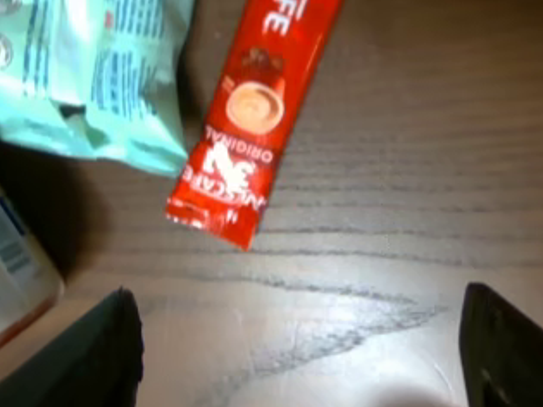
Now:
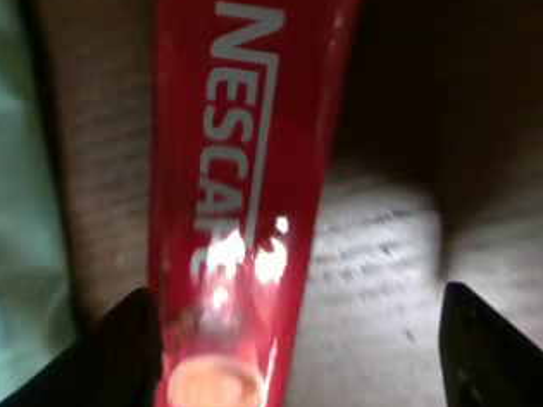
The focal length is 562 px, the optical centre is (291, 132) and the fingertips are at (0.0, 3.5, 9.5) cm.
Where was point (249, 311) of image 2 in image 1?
[287, 61]
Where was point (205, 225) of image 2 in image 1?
out of view
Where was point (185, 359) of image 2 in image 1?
[243, 83]
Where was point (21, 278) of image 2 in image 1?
[175, 7]
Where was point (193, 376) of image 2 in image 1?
[245, 95]
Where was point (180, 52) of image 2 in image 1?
out of view
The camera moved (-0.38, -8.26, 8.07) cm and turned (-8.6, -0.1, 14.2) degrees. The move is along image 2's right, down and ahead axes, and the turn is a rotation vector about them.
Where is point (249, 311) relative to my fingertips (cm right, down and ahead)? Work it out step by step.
Same point in image 1: (287, 61)
Lens distortion: small
Corrected for the turn = (287, 61) rotated by (8.6, 0.1, -14.2) degrees = (259, -23)
Shift in y = -23 - 311 = -334 px
Pixels from centre = -23 - 132 = -155 px
Depth = (focal length * move down - pixels from centre * move ahead) / shift = (562 * (-8.26) - (-155) * 8.07) / (-334) = (-4642.12 - (-1250.85)) / (-334) = -3391.27 / (-334) = 10.2 cm
Right of the camera = (x - centre x) * depth / focal length = (249 - 291) * 10.2 / 562 = -0.8 cm
Down from the camera = (y - centre y) * depth / focal length = (311 - 132) * 10.2 / 562 = 3.2 cm
Offset = (right, down, depth) - fingertips = (-0.8, 3.2, 10.2) - (0.0, 3.5, 9.5) = (-0.8, -0.3, 0.7) cm
Between the fingers? maybe
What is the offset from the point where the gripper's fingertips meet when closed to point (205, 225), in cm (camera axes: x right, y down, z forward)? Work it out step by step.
Same point in image 1: out of view, so can't triangulate
Estimated depth ≈ 9.0 cm
Right of the camera = (x - centre x) * depth / focal length = (205 - 291) * 9.0 / 562 = -1.4 cm
Down from the camera = (y - centre y) * depth / focal length = (225 - 132) * 9.0 / 562 = 1.5 cm
Offset = (right, down, depth) - fingertips = (-1.4, 1.5, 9.0) - (0.0, 3.5, 9.5) = (-1.4, -2.0, -0.5) cm
Between the fingers? no
